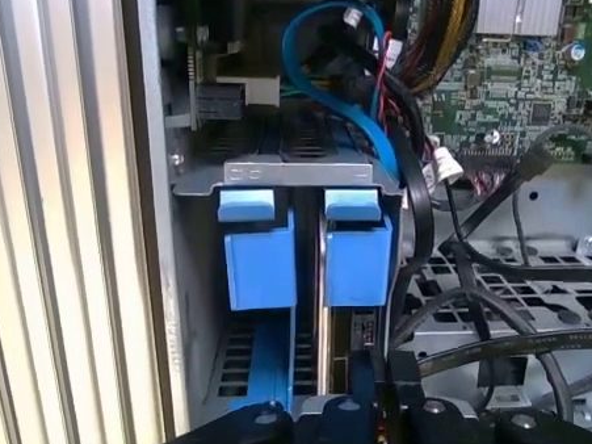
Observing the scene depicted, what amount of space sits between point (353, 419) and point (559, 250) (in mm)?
272

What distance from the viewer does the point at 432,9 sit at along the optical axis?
20.1 cm

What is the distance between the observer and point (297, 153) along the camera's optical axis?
174 mm

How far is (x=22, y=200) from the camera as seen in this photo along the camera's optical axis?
0.317 meters

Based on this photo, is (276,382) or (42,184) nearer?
(276,382)

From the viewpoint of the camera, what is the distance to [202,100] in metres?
0.160

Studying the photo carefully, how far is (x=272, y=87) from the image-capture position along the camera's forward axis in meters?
0.196

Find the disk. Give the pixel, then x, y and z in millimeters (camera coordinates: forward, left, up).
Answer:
(360, 260), at (162, -20, -12)

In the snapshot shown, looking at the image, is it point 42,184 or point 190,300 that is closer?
point 190,300

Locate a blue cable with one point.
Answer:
[352, 114]

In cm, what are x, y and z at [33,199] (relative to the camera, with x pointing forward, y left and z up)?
(31.8, 15.5, 1.4)

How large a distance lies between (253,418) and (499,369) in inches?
7.14

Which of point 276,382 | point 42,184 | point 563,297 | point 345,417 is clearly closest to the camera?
point 345,417

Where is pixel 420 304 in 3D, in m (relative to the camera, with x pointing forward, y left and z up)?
(0.263, -0.064, -0.042)

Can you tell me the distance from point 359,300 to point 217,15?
0.101 m

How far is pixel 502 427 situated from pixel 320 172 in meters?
0.083

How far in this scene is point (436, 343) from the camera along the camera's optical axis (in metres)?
0.242

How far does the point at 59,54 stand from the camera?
0.952 ft

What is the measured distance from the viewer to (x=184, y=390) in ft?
0.543
